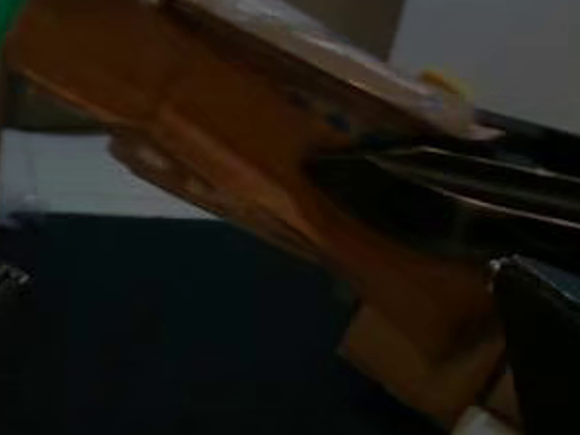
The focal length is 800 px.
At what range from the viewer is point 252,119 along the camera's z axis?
6.39 inches

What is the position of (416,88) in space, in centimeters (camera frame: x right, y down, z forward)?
(2.4, -2.5, 15.6)

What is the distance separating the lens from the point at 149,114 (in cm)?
16.3

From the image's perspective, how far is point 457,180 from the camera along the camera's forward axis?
0.147 metres

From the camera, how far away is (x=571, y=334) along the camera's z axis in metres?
0.093

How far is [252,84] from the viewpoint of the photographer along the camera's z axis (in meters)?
0.160

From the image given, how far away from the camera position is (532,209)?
144 mm

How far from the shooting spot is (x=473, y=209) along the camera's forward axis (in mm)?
139

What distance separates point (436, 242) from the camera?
0.143 metres

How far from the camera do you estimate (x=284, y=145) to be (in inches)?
6.43
